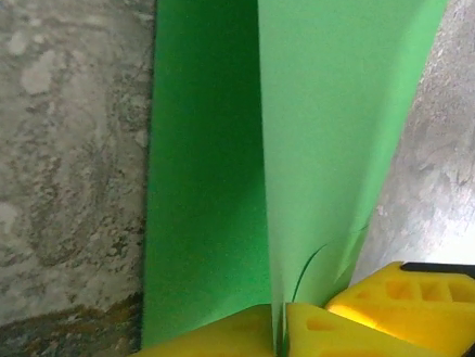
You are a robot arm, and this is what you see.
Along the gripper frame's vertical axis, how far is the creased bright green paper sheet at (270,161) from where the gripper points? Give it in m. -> Go 0.034 m up.
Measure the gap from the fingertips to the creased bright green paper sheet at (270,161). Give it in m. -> Something like 0.036 m.
